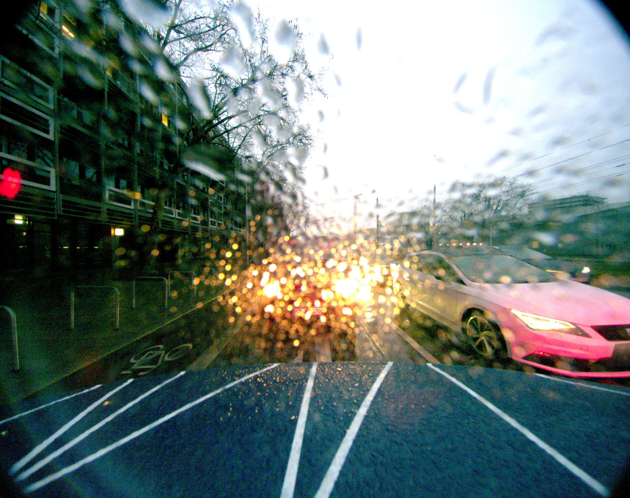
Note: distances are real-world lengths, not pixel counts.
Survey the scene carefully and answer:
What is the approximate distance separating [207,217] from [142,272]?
2118 cm

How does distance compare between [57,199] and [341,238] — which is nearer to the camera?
[57,199]

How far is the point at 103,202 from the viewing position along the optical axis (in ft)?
44.7

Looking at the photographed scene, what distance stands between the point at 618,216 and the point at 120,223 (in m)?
55.9

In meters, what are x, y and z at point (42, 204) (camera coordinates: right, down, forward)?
(-14.04, -2.39, 11.35)

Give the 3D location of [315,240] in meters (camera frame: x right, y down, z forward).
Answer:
(-0.03, -0.27, 5.44)

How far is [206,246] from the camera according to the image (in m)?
30.8

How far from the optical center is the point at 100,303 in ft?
22.7

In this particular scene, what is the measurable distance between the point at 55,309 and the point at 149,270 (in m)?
5.97

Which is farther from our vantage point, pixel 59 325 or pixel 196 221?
pixel 196 221

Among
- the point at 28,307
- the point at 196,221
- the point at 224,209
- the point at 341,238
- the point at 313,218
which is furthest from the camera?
the point at 341,238

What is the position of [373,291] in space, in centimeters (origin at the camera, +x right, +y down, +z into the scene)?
(251, 174, 968)

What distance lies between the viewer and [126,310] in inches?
247

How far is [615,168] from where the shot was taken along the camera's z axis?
14.2 meters

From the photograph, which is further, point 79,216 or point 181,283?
point 79,216

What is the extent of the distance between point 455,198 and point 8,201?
6668cm

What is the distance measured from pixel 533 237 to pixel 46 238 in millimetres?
65072

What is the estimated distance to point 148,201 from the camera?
1946cm

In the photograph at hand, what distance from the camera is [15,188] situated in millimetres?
9530

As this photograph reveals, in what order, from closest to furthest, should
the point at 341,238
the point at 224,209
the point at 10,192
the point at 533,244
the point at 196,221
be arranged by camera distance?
the point at 10,192 < the point at 196,221 < the point at 224,209 < the point at 533,244 < the point at 341,238

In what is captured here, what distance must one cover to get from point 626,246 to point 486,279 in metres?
44.9

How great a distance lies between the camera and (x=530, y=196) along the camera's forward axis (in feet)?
183

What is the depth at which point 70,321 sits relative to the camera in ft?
17.3
